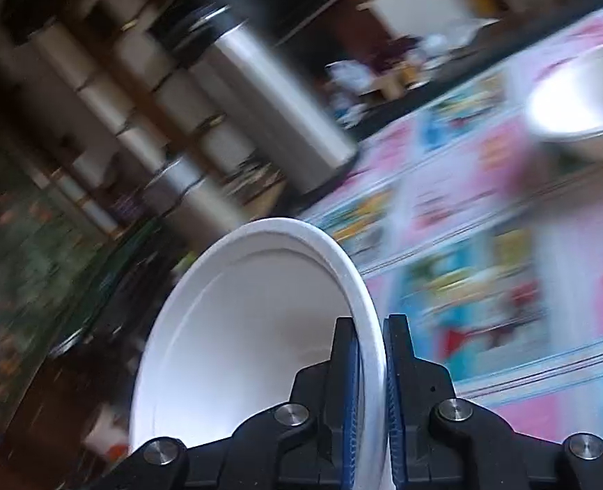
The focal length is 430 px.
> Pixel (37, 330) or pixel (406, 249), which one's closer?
Pixel (406, 249).
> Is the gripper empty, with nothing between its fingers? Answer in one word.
No
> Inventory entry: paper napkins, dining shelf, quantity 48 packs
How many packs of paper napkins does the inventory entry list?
48 packs
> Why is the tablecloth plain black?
The tablecloth isn't plain black; it has a colorful pattern with pink and blue.
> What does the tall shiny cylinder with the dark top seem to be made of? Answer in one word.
Metal
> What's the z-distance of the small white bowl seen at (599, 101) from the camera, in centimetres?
~27 cm.
